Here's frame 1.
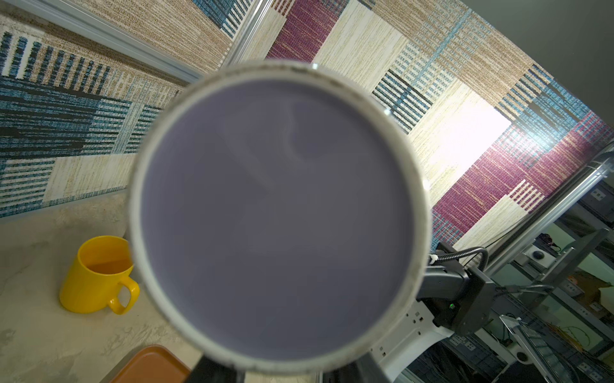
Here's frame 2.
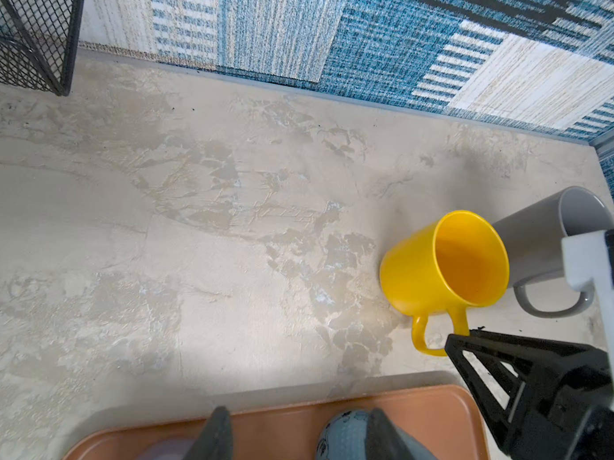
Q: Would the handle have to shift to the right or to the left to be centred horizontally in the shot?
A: left
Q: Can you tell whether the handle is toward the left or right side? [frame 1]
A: left
